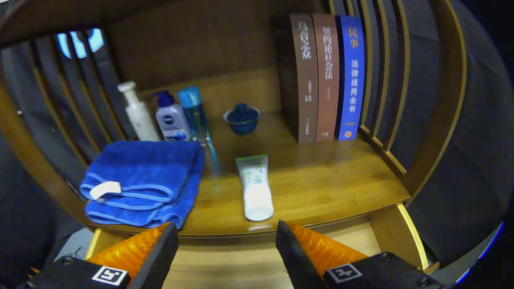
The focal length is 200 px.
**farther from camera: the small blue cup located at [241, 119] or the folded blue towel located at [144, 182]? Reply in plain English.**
the small blue cup

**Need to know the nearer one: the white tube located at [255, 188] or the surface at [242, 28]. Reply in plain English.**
The white tube located at [255, 188], I think.

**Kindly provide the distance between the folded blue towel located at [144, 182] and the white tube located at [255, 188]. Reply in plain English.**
That's roughly 15.2 centimeters.

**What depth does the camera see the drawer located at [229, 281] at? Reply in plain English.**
Looks like 25.9 centimeters.

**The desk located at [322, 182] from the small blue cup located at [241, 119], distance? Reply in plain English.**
Straight line: 20.7 centimeters.

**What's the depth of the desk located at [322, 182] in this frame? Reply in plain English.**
30.3 centimeters from the camera.

